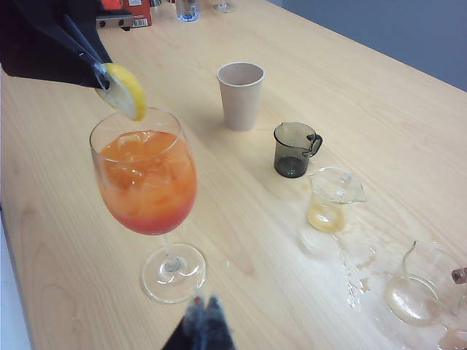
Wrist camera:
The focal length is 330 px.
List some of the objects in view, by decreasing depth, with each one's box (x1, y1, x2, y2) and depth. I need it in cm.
- paper cup: [217, 62, 265, 131]; 55.8 cm
- small black measuring cup: [274, 122, 323, 178]; 48.1 cm
- small clear glass pitcher: [307, 167, 366, 233]; 46.9 cm
- clear drinking glass: [385, 241, 467, 326]; 36.4 cm
- wine glass: [90, 108, 207, 303]; 23.5 cm

